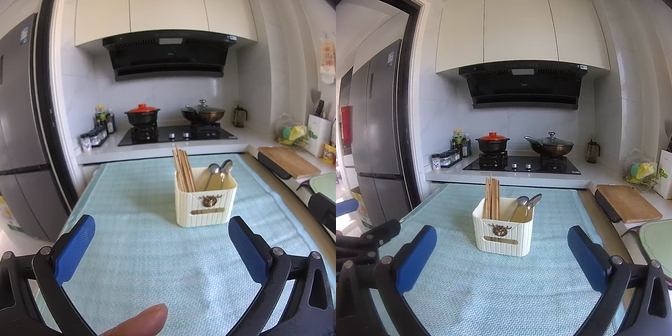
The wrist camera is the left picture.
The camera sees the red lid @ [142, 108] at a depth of 1015 millimeters.
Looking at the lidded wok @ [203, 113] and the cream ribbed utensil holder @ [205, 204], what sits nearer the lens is the cream ribbed utensil holder.
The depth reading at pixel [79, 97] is 868 millimeters.
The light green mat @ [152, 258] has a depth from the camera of 346 millimeters.
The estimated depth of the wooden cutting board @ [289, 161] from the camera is 589 millimeters.
